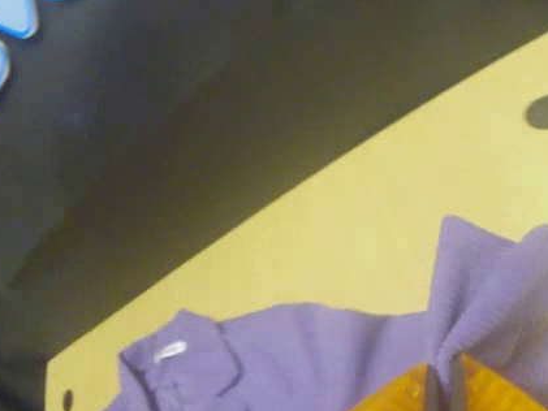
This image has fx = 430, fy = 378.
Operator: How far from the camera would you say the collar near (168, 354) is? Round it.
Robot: about 47 centimetres
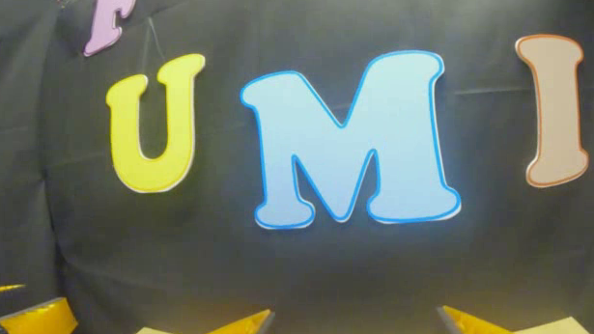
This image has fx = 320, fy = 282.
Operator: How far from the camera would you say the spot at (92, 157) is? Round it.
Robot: about 76 centimetres
